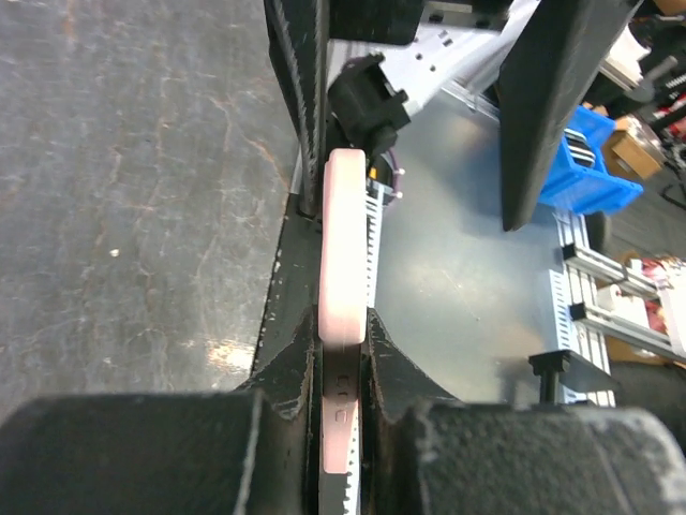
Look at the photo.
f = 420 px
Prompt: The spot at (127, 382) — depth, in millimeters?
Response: approximately 355 mm

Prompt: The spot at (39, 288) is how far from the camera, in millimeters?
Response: approximately 348 mm

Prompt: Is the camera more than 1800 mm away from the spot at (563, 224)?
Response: no

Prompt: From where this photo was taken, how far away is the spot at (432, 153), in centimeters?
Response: approximately 67 cm

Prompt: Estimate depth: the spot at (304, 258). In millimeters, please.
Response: approximately 484 mm

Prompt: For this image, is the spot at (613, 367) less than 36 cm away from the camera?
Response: no

